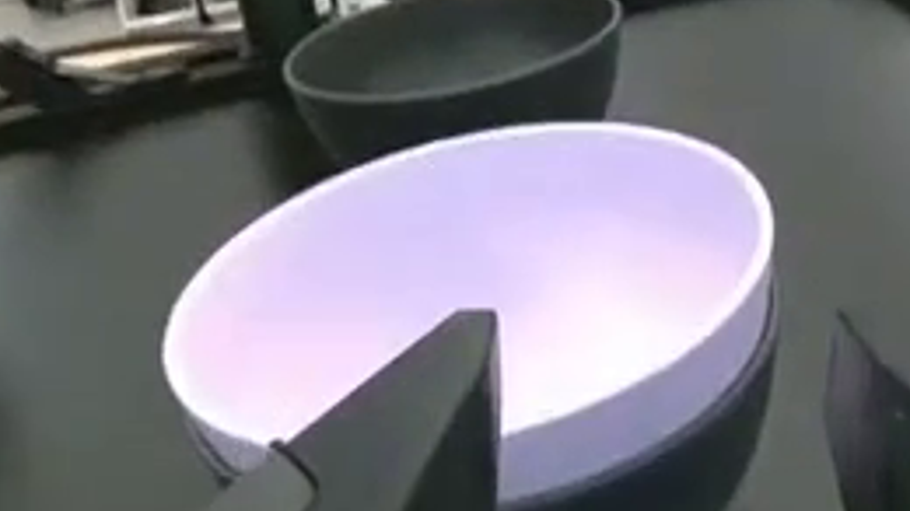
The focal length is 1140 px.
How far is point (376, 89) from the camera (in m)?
0.564
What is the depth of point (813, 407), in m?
0.347
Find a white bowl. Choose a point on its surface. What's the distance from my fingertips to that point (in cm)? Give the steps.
Where the fingertips would meet: pixel (661, 349), depth: about 10.9 cm
White bowl: pixel (572, 225), depth: about 33.3 cm
Ahead = object depth - fingertip depth = 33.3 - 10.9 = 22.4 cm
Right of the fingertips: about -0.4 cm
Down from the fingertips: about 0.2 cm
Total distance = sqrt(ahead^2 + right^2 + down^2) = sqrt(22.4^2 + (-0.4)^2 + 0.2^2) = 22.4 cm
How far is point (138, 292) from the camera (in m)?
0.500
